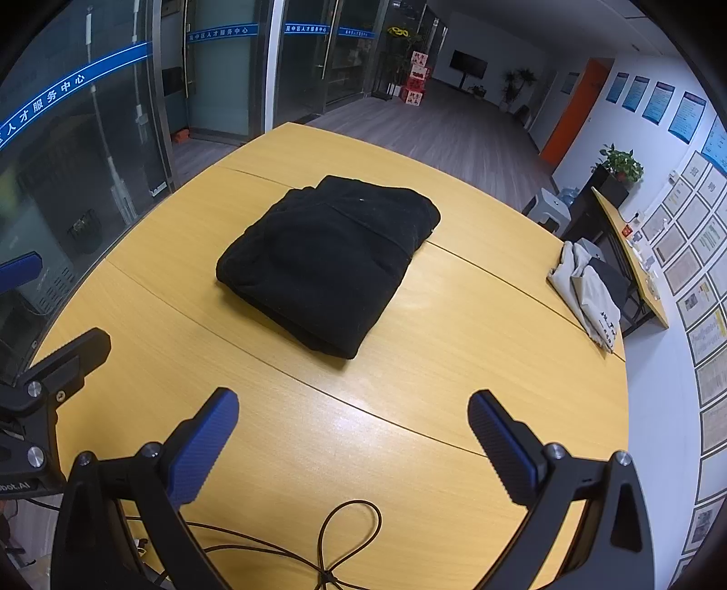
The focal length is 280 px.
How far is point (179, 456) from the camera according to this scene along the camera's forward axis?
0.205 ft

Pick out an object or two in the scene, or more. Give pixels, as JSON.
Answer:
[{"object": "thin black cable", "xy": [336, 540]}]

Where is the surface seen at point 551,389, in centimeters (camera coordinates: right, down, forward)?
(41.2, 16.5, 45.9)

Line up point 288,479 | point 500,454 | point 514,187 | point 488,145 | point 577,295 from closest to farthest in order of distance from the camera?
1. point 500,454
2. point 288,479
3. point 577,295
4. point 514,187
5. point 488,145

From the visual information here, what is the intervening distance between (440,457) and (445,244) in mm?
458

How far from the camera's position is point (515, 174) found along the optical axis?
291.2 cm

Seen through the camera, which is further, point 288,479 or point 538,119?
point 538,119

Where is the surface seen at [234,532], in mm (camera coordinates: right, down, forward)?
(-158, 292, 253)

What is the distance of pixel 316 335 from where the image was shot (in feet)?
1.31

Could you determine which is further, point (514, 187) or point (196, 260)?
point (514, 187)

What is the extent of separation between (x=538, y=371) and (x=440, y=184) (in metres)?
0.61

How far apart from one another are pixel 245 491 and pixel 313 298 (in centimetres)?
29.0

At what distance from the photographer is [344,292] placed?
1.307 ft

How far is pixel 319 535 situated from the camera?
276 mm

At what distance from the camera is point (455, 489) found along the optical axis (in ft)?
1.10

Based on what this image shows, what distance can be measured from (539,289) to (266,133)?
38.32 inches

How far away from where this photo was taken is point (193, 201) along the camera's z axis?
55.0 centimetres

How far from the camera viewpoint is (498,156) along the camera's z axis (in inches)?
122.80
